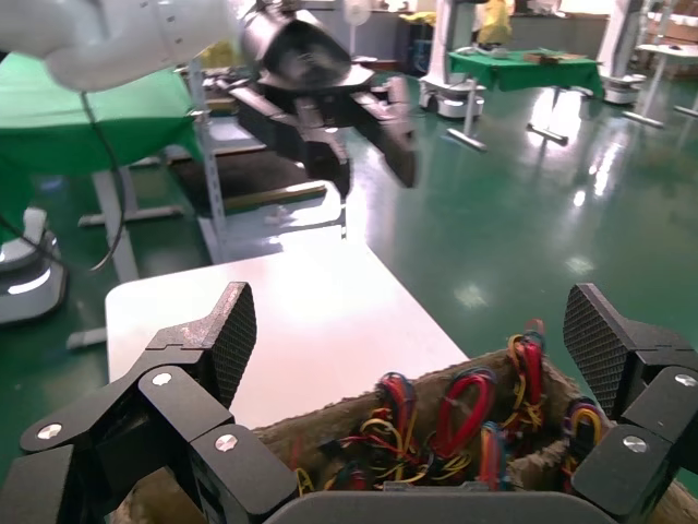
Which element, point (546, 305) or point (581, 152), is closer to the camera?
point (546, 305)

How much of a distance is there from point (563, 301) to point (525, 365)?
1673 mm

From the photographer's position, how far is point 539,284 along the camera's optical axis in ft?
6.694

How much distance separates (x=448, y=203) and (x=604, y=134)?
1.851 meters

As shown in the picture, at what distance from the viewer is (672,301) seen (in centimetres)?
193.4

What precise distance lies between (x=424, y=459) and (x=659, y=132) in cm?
428.0

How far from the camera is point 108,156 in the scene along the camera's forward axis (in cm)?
139.5

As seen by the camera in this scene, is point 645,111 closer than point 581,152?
No

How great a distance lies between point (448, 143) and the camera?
353.2 cm

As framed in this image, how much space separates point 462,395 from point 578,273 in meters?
1.910

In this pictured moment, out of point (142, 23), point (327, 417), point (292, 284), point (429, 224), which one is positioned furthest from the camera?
point (429, 224)

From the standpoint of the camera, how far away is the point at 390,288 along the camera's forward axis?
100.2 cm

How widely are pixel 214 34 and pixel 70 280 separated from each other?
6.794ft

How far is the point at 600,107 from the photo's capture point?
4274 millimetres

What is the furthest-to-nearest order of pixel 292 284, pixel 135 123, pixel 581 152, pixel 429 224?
pixel 581 152 → pixel 429 224 → pixel 135 123 → pixel 292 284

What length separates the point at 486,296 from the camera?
1.984 meters

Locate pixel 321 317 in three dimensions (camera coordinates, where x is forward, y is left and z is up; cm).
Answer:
(93.3, 5.3, -10.8)

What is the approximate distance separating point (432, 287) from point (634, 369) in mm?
1976

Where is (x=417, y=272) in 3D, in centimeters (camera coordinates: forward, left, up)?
(215.5, -31.2, -4.8)

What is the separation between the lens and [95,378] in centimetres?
172.2

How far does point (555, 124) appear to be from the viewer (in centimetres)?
385.3

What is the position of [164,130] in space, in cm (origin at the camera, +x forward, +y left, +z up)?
(139.9, 52.8, 37.7)
